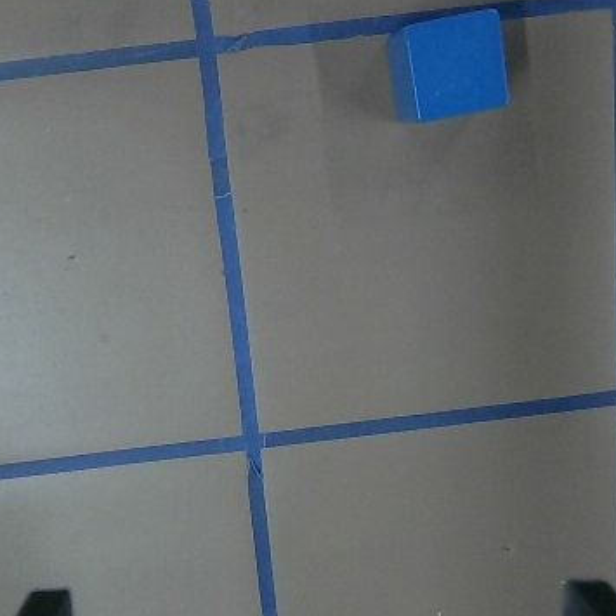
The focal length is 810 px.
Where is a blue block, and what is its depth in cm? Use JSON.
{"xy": [448, 59], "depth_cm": 41.4}
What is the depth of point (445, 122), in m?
0.470
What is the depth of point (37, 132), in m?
0.464
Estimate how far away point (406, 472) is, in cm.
51.8
